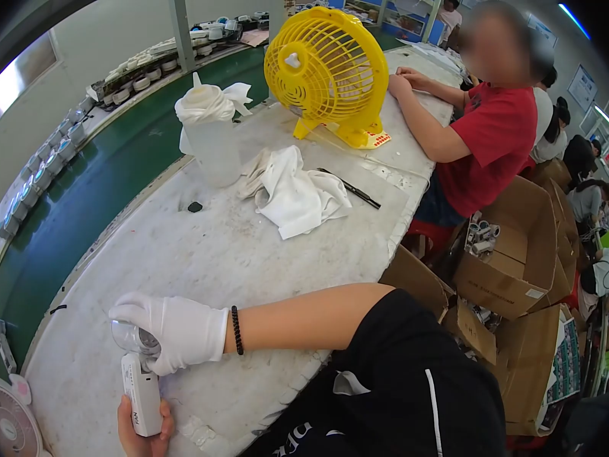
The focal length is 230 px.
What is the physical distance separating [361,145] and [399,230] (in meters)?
0.195

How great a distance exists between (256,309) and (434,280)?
0.710 m

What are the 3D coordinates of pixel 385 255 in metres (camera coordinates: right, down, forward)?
(0.124, 0.040, 0.341)

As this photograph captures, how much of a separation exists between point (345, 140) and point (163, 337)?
47.1 centimetres

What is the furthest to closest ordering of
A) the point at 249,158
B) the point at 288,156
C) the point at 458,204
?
the point at 458,204, the point at 249,158, the point at 288,156

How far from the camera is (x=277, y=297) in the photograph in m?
0.305

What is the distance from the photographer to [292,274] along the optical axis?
323 mm

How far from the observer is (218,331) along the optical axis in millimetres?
217

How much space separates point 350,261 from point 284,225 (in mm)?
111

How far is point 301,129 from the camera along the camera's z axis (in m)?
0.444

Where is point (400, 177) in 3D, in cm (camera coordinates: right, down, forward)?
(19.5, -10.6, 43.9)

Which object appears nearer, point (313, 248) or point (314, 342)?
point (314, 342)

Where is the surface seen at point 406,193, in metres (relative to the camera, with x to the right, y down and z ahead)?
(0.196, -0.068, 0.417)

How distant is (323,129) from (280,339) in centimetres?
43.2

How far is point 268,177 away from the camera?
1.123ft

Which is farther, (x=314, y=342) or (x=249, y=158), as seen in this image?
(x=249, y=158)

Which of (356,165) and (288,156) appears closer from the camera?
(288,156)

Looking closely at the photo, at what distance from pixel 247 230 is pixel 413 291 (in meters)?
0.721

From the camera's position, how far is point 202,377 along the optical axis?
0.783 ft

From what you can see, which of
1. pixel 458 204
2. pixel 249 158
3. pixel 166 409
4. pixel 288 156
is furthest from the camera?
pixel 458 204

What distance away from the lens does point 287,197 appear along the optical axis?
35.3 cm

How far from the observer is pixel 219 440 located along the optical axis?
0.195 m

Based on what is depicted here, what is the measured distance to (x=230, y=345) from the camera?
220 mm
